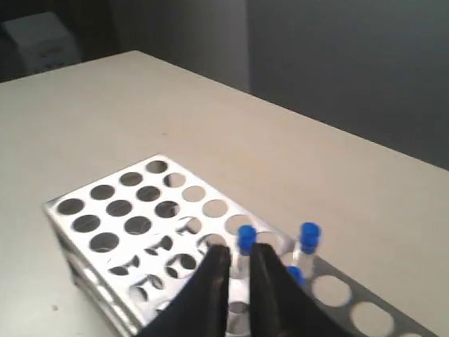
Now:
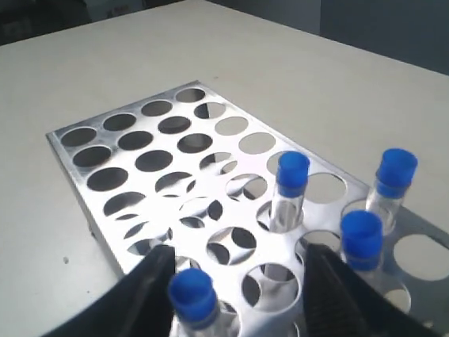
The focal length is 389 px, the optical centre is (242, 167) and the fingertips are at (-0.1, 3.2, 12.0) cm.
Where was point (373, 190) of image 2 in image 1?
[297, 245]
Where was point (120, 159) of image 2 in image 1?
[111, 225]
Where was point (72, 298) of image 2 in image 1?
out of view
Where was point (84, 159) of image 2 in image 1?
[80, 226]
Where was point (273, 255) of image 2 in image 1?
[234, 295]
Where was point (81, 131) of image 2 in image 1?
[72, 201]
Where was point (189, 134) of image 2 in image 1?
[162, 201]
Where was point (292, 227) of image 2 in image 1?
[247, 274]
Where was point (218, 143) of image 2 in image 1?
[185, 208]
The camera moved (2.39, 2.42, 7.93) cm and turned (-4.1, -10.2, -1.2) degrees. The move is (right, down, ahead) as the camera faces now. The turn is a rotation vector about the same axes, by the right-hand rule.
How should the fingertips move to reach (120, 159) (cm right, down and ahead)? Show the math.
Same point in image 1: (111, 225)
Lens distortion: small
With the camera's turn undone = (111, 225) rotated by (4.1, 10.2, 1.2) degrees = (184, 193)
Disparity in x = 184 - 120 = 64 px
Pixels from centre = 184 - 242 = -58 px
Depth = (focal length * move right - pixels from centre * move ahead) / disparity = (389 * 2.39 - (-58) * 7.93) / 64 = (929.71 - (-459.94)) / 64 = 1389.65 / 64 = 21.7 cm
Right of the camera = (x - centre x) * depth / focal length = (120 - 242) * 21.7 / 389 = -6.8 cm
Down from the camera = (y - centre y) * depth / focal length = (159 - 167) * 21.7 / 389 = -0.4 cm
From the fingertips = (right, down, depth) - fingertips = (-6.8, -0.4, 21.7) - (-0.1, 3.2, 12.0) = (-6.7, -3.6, 9.7) cm
Between the fingers? no
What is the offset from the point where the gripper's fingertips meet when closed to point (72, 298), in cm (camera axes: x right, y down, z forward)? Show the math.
Same point in image 1: out of view, so can't triangulate
Estimated depth: about 24.8 cm
Right of the camera: about -10.7 cm
Down from the camera: about 8.2 cm
From the fingertips = (right, down, depth) - fingertips = (-10.7, 8.2, 24.8) - (-0.1, 3.2, 12.0) = (-10.6, 5.0, 12.8) cm
Between the fingers? no
